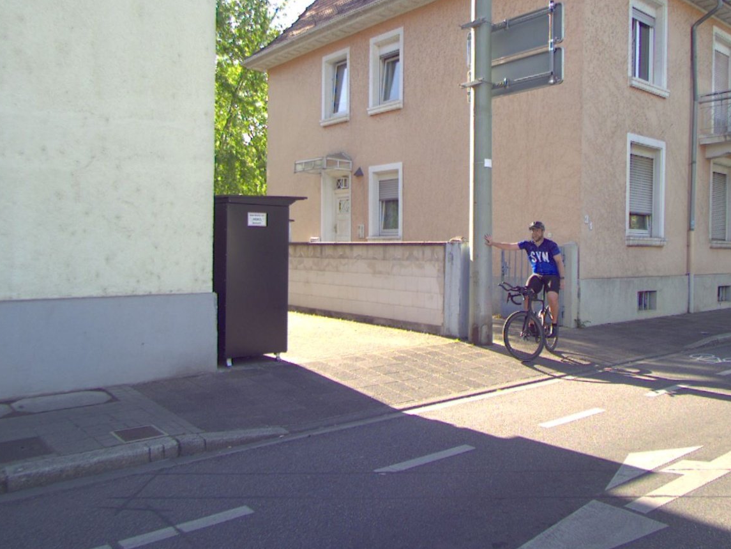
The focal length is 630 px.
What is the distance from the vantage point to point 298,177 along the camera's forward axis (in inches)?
768

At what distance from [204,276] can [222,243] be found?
1.65 ft

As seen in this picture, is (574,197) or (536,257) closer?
(536,257)

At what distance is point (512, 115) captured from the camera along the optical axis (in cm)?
1323

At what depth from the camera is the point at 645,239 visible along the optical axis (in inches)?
530

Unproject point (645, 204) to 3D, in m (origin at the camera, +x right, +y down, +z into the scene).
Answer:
(6.20, -1.49, 13.96)

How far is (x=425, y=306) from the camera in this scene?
1050 centimetres

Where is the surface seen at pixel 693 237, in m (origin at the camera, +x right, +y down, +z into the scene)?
(7.82, -0.85, 15.06)

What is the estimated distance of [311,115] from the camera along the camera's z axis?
1892cm

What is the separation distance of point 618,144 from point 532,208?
6.94ft

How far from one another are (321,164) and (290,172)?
3155mm

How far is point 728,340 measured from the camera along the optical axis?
36.5 feet

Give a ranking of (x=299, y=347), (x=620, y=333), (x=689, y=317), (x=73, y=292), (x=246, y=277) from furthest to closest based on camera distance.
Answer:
(x=689, y=317)
(x=620, y=333)
(x=299, y=347)
(x=246, y=277)
(x=73, y=292)

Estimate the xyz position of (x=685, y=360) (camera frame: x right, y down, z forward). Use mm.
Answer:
(4514, 1172, 8960)

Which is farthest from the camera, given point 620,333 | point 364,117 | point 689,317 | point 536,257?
point 364,117

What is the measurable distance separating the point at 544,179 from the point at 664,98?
3737 millimetres

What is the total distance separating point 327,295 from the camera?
41.6 ft

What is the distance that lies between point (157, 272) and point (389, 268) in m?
5.10

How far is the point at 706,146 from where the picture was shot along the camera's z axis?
15404 millimetres

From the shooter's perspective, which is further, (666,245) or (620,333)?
(666,245)

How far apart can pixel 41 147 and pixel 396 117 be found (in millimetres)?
10990

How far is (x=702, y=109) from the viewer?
49.8 feet

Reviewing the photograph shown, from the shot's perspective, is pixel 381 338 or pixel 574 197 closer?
pixel 381 338
